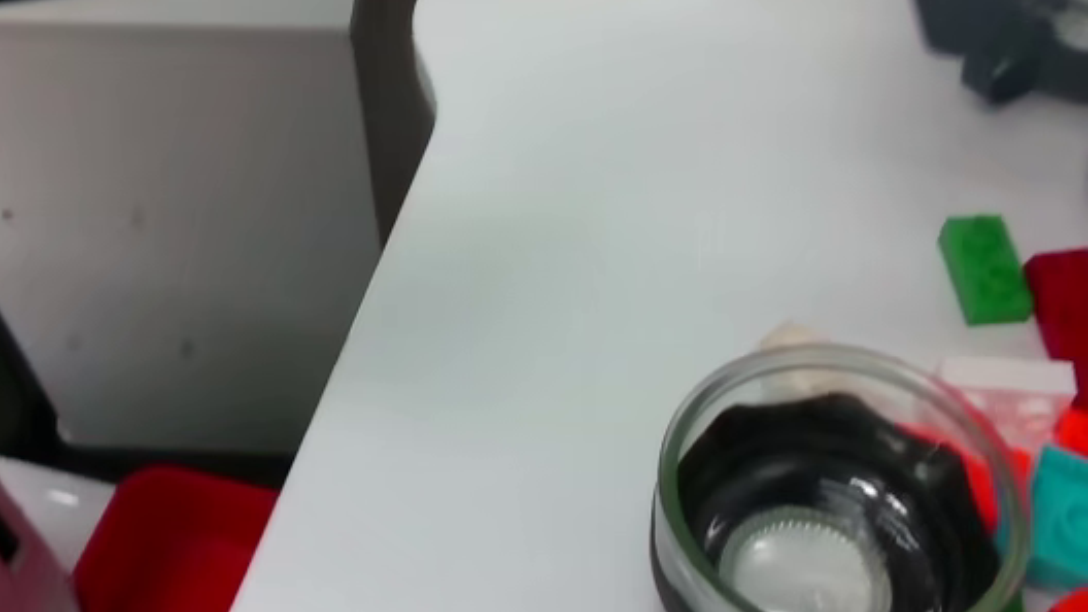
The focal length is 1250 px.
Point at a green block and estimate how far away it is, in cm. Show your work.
Position in the image: (975, 244)
Edge pixels: (953, 281), (1016, 259)
Size in the image = √((1016 − 953)² + (281 − 259)²) = 67 px
Physical size ≈ 1.8 cm
Depth = focal length × physical size ÷ size in the image = 1250 × 1.8 ÷ 67 = 33.6 cm
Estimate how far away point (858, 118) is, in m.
0.388
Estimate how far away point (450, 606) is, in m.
0.301
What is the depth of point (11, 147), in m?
0.843
